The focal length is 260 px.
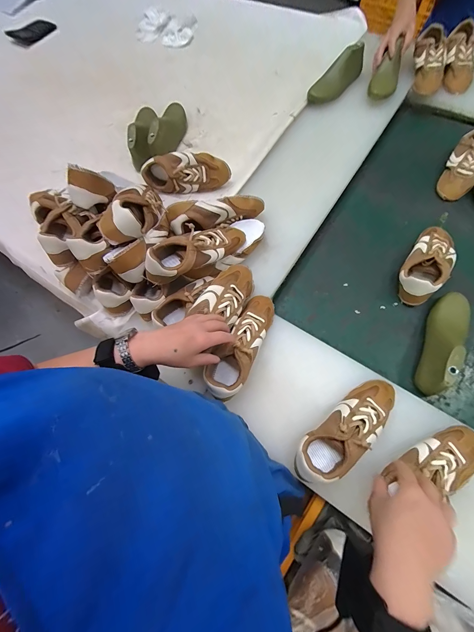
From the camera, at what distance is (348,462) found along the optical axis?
0.402m

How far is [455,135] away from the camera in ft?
2.457

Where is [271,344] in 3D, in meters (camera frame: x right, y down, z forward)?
(0.072, 0.060, 0.535)

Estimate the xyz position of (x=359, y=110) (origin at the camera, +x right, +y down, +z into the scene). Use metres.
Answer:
(0.370, -0.618, 0.767)

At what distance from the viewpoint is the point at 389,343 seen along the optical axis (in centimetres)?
56.7

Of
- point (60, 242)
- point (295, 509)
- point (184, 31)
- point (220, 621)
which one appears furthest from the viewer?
point (184, 31)

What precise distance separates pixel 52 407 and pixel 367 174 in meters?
0.886

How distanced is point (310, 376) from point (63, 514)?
435mm

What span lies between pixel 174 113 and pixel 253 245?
0.509 meters

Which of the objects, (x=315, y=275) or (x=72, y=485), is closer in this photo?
(x=72, y=485)

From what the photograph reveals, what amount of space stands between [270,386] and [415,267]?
17.12 inches

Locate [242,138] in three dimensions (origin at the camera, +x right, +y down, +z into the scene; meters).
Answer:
(0.015, -0.518, 0.752)

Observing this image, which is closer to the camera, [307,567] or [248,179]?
[307,567]

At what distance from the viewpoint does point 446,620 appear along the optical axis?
0.362m

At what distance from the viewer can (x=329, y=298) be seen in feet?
2.033

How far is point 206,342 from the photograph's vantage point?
38.9 cm

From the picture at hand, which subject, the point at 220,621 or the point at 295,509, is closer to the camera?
the point at 220,621

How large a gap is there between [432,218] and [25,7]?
66.27 inches

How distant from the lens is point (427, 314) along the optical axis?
1.905 ft

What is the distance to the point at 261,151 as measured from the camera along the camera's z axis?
0.724 m

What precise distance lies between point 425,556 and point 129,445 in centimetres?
30.8

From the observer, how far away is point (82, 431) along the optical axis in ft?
0.578

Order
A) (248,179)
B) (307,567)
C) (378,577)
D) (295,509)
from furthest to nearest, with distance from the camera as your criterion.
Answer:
1. (248,179)
2. (307,567)
3. (295,509)
4. (378,577)
